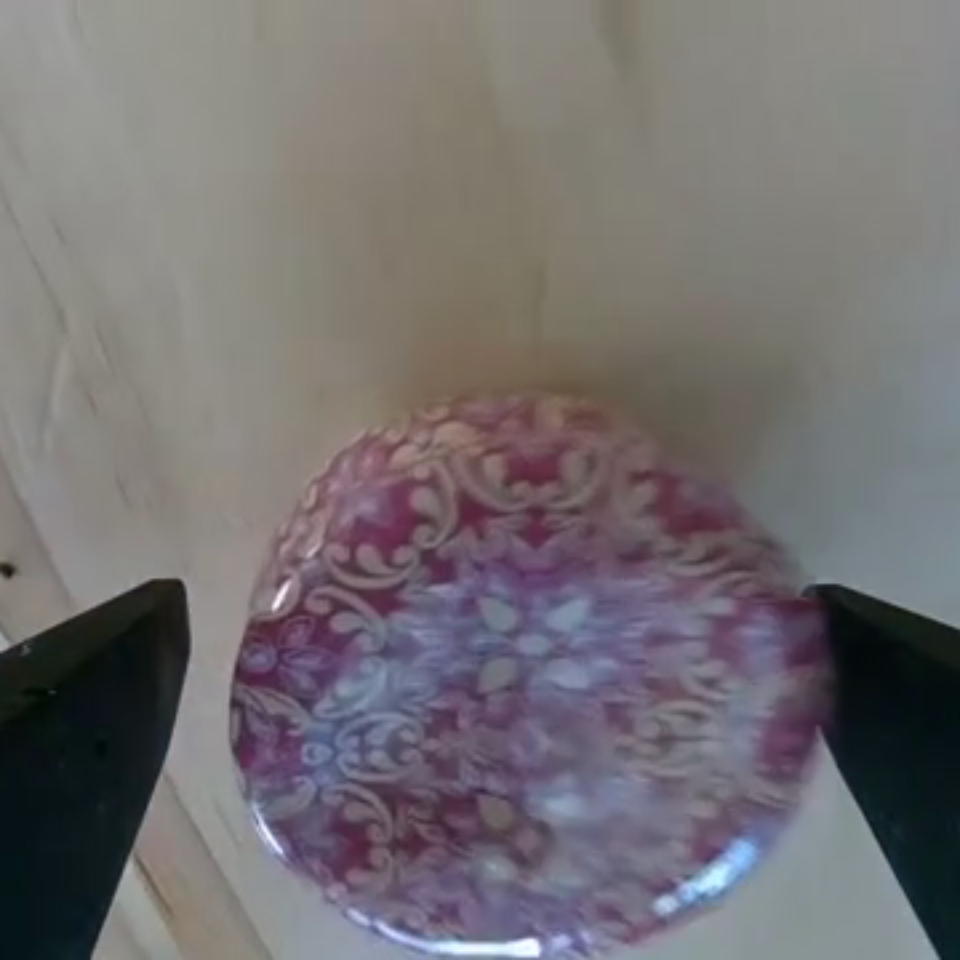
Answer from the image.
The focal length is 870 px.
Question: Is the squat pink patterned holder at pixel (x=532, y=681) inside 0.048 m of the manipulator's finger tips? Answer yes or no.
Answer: Yes.

